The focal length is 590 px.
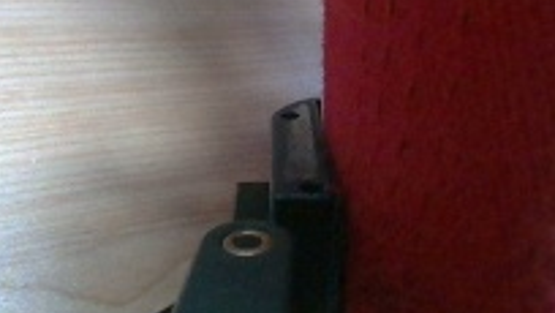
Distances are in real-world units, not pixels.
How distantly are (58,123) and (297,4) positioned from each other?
9.7cm

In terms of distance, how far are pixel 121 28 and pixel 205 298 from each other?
130 mm

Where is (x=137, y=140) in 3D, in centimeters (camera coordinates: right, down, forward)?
(-3.7, -0.4, 15.8)

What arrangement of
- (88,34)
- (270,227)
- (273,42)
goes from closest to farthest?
(270,227), (88,34), (273,42)

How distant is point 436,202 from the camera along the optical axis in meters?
0.063

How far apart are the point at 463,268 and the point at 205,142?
0.111 metres

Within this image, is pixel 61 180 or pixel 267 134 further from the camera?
pixel 267 134

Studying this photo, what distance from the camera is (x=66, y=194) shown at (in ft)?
0.473

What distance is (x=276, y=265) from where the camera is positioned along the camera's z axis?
0.234 ft

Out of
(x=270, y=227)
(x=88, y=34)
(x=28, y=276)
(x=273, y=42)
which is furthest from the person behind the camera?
(x=273, y=42)

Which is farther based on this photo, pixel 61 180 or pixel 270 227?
pixel 61 180

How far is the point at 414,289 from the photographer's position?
70 millimetres

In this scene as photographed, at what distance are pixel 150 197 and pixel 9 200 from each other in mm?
33

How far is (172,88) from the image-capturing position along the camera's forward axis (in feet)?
0.562

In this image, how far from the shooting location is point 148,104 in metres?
0.165

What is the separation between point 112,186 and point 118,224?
11 mm

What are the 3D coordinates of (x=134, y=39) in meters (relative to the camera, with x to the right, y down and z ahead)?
(-0.043, -0.035, 0.177)

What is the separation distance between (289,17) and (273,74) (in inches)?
1.12

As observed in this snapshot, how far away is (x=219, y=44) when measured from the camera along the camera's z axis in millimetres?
187

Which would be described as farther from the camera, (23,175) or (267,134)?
(267,134)

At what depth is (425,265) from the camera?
2.65 inches

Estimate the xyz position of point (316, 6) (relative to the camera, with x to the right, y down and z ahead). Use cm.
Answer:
(1.4, -5.4, 21.2)

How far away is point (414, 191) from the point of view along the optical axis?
0.218ft
